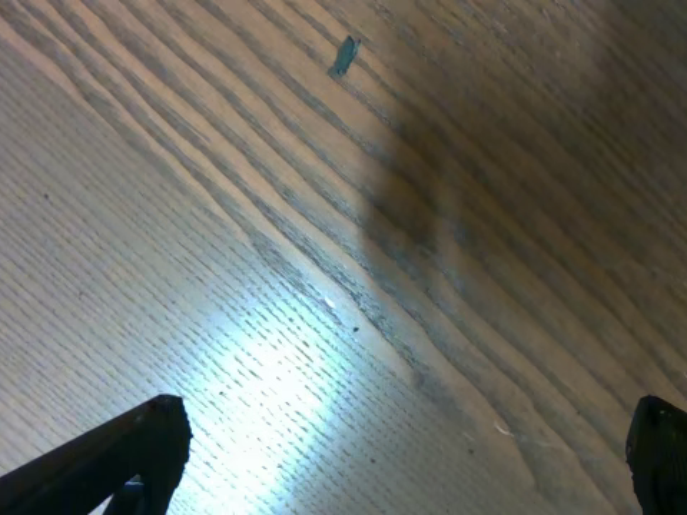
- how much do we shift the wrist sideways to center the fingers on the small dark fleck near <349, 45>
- Should be 1.7 centimetres left.
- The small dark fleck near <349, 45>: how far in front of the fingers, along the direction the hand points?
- Roughly 10.9 centimetres.
